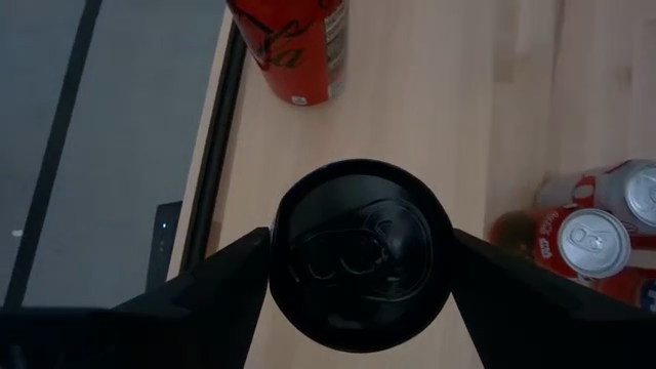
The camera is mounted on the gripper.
What tool-frame translation puts the tip on the red can at pixel <292, 30>?
It's 3 centimetres to the left, 7 centimetres up and 9 centimetres forward.
L/R offset to the Coke can at pixel <570, 237> from the tips?
For the Coke can at pixel <570, 237>: 19 centimetres to the right.
What lateral correction lines the TCP up with the silver can at pixel <592, 235>?
Around 20 centimetres to the right.
What is the projected distance from the fingertips to the silver can at pixel <592, 235> along the approach direction?
Around 14 centimetres to go.
Compute the distance along the gripper's forward axis from the finger tips to the Coke can at pixel <570, 237>.
Close to 14 centimetres.
